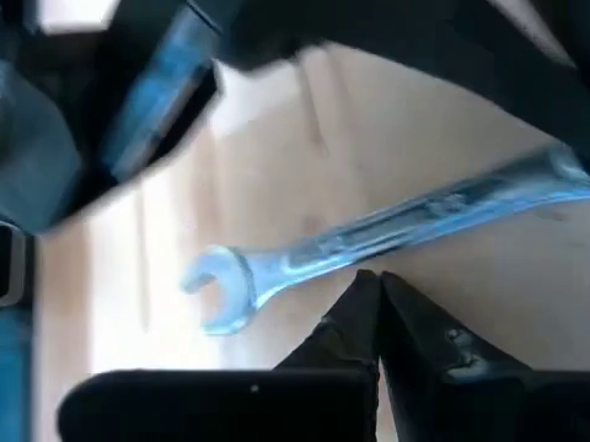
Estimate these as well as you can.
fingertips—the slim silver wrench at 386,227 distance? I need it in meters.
0.018 meters
